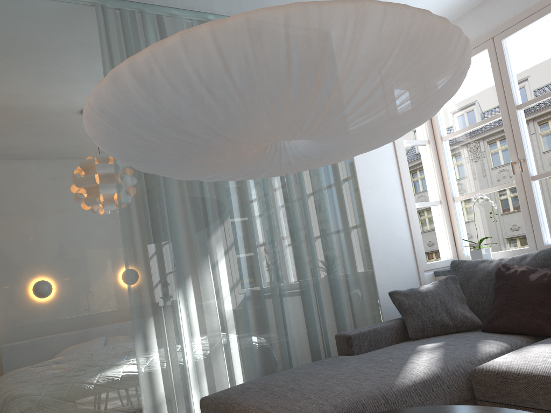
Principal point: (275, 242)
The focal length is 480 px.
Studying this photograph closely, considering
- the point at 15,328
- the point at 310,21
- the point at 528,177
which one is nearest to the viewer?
the point at 310,21

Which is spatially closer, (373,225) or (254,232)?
(254,232)

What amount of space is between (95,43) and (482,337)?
9.20 ft

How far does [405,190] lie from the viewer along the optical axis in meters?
3.84

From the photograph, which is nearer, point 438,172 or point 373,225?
point 373,225

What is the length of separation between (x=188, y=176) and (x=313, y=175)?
1545 mm

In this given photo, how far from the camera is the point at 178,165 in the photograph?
1.85 metres

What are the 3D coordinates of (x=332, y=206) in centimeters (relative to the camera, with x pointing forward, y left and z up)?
(346, -41, 26)

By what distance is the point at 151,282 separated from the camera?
8.94 feet

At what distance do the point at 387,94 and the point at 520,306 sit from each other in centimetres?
175

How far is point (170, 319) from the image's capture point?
9.02 ft

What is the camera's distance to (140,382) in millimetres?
2616

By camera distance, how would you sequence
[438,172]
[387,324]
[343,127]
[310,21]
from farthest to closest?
[438,172] > [387,324] > [343,127] > [310,21]

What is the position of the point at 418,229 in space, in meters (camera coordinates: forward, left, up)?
(3.85, -1.16, 0.10)

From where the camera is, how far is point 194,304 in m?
2.83

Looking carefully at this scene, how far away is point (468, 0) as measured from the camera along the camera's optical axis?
11.8 ft

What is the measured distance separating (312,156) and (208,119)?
686 mm

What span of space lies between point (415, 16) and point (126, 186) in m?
1.92

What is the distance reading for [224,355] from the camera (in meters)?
2.88

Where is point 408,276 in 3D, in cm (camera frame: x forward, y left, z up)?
(373, -104, -27)

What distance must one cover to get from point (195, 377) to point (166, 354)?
22 cm

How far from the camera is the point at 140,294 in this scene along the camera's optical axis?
2686 mm

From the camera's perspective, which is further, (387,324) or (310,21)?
(387,324)
